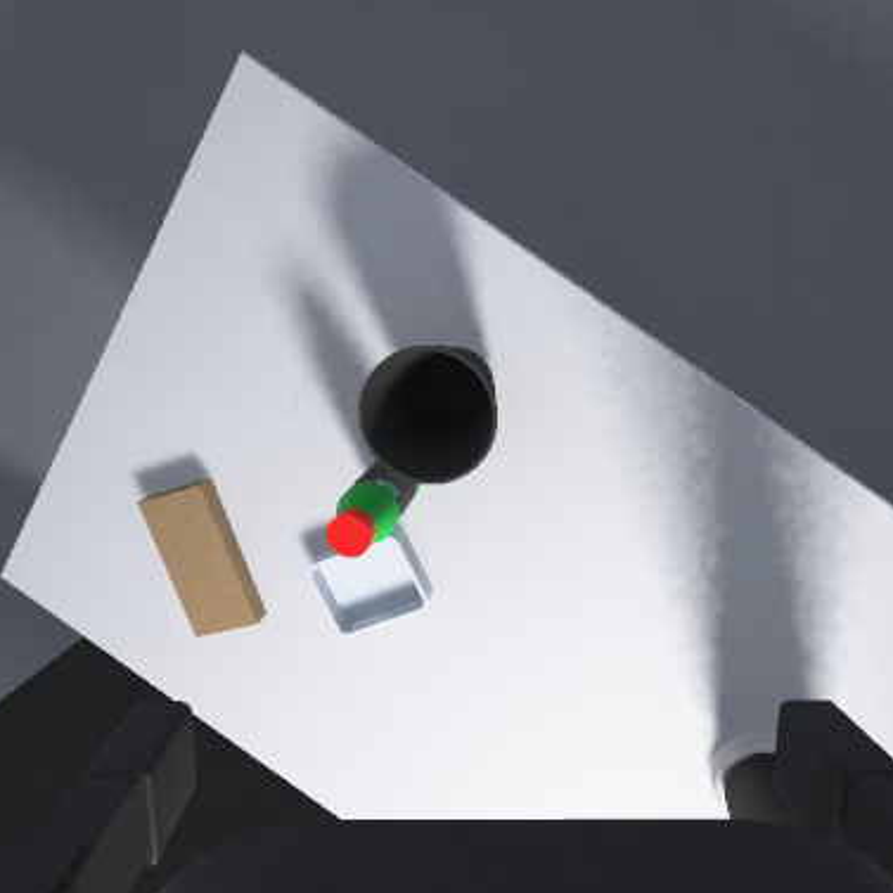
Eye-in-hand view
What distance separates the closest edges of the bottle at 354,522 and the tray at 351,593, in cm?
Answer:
~2.1 centimetres.
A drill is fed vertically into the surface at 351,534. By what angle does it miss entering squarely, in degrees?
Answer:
~1°.
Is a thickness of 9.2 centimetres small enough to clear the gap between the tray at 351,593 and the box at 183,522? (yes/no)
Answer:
No.
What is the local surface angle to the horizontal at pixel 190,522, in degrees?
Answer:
~0°.
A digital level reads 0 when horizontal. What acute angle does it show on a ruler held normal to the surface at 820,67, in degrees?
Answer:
~90°.
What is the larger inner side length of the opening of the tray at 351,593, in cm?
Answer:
~8.2 centimetres.
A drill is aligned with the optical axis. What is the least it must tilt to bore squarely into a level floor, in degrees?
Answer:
~18°.
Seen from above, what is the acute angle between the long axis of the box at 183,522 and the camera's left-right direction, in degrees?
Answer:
~72°.
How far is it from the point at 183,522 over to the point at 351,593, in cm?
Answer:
~15.8 centimetres.
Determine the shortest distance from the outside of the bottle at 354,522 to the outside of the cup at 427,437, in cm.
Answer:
~2.8 centimetres.
